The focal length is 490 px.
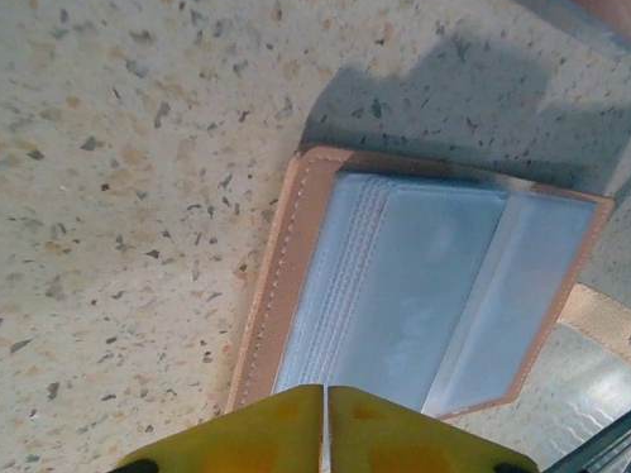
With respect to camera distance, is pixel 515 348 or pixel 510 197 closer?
pixel 510 197

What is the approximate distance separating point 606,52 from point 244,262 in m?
0.148

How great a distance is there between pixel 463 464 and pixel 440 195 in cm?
7.9

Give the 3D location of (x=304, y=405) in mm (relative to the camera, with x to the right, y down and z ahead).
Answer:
(-2, 27, 80)

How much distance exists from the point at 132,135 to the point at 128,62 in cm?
1.3

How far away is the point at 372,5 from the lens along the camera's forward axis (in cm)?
10.9

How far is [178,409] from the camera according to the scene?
12.7 centimetres

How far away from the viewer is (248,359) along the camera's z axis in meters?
0.125

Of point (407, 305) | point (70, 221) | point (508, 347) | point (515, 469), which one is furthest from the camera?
point (508, 347)

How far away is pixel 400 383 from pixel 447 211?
2.42 inches

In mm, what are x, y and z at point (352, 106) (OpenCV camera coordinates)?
(9, -31, 118)

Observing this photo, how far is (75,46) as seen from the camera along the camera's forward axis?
79 millimetres

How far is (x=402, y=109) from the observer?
0.128 m

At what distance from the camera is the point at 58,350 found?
100mm

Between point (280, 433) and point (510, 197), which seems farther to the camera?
point (510, 197)

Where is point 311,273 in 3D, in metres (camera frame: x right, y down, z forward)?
(-0.001, 0.009, 0.122)

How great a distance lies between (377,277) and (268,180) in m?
0.040

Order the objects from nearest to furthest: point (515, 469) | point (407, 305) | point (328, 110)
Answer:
1. point (515, 469)
2. point (328, 110)
3. point (407, 305)

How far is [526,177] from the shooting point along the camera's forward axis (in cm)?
18.1

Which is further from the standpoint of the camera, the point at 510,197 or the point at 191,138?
the point at 510,197

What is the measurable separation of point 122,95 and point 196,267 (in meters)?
0.041

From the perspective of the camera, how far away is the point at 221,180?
10.6cm

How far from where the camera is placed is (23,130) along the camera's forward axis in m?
0.080
